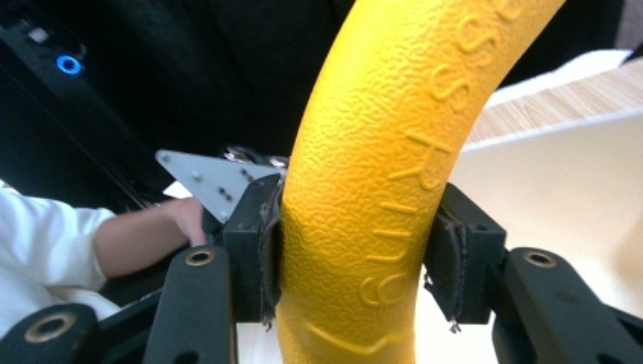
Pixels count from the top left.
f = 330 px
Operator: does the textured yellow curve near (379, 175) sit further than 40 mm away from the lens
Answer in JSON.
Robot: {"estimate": true}
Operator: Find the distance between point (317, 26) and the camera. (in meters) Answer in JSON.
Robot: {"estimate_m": 1.097}
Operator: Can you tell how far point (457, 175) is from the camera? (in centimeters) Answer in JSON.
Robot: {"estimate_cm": 22.2}
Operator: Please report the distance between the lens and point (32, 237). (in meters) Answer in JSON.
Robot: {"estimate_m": 0.406}
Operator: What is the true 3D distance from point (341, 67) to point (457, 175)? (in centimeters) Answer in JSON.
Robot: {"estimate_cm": 17.7}
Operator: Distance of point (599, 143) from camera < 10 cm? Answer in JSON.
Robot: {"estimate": false}
